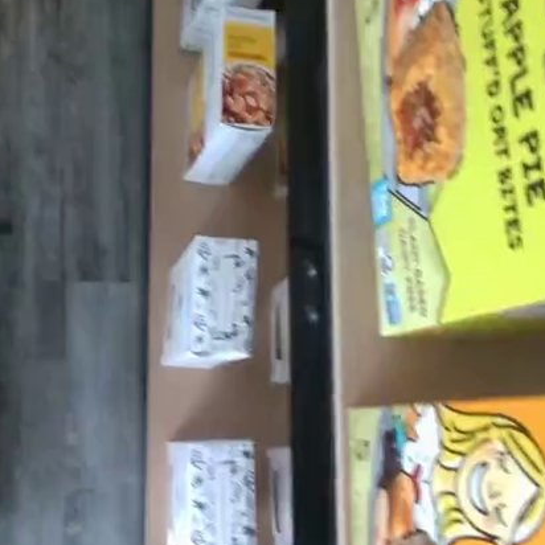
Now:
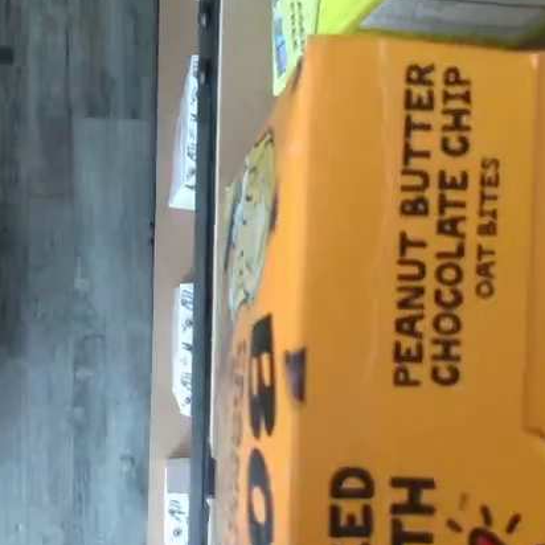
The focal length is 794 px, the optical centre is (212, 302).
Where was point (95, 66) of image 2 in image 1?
[87, 236]
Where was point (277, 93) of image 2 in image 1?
[384, 335]
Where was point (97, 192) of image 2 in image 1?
[88, 351]
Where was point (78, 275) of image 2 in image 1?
[69, 430]
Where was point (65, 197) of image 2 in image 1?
[58, 357]
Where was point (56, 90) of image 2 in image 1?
[50, 258]
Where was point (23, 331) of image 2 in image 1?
[15, 489]
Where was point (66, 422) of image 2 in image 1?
out of view
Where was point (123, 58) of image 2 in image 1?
[113, 229]
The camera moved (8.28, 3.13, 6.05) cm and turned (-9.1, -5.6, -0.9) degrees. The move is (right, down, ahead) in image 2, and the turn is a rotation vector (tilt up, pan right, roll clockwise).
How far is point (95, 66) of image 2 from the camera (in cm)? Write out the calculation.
In image 1: (87, 236)
Lens distortion: small
Without the rotation = (87, 236) rotated by (9.1, 5.6, 0.9) degrees = (166, 106)
Shift in x = 166 − 95 = 71 px
Pixels from centre = 166 − 212 = -46 px
Depth = (focal length × move right − pixels from centre × move ahead) / shift = (794 × 8.28 − (-46) × 6.05) / 71 = (6574.32 − (-278.3)) / 71 = 6852.62 / 71 = 96.5 cm
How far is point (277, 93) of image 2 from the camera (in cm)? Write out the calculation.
In image 1: (384, 335)
Lens distortion: small
Without the rotation = (384, 335) rotated by (9.1, 5.6, 0.9) degrees = (469, 211)
Shift in x = 469 − 277 = 192 px
Pixels from centre = 469 − 212 = 257 px
Depth = (focal length × move right − pixels from centre × move ahead) / shift = (794 × 8.28 − 257 × 6.05) / 192 = (6574.32 − 1554.85) / 192 = 5019.47 / 192 = 26.1 cm
